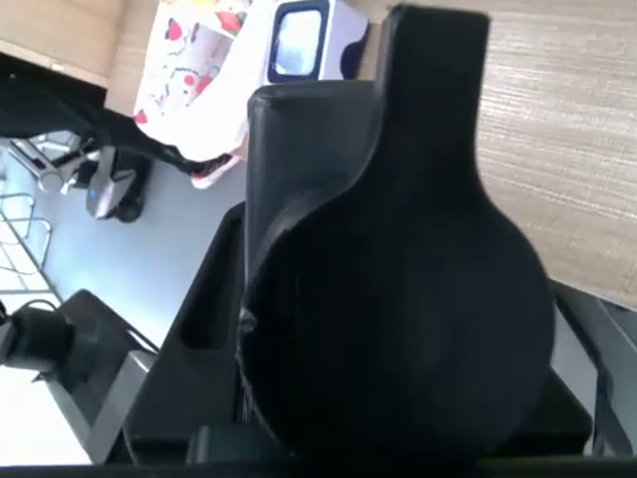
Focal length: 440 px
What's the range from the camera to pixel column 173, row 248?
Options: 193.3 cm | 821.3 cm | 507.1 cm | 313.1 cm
193.3 cm

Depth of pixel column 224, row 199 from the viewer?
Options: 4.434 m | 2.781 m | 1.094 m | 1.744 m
1.744 m

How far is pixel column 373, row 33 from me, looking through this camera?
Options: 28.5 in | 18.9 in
18.9 in

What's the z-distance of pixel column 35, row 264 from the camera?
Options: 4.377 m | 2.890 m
2.890 m

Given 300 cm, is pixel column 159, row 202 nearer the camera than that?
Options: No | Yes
Yes

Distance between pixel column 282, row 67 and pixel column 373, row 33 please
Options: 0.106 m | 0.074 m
0.106 m

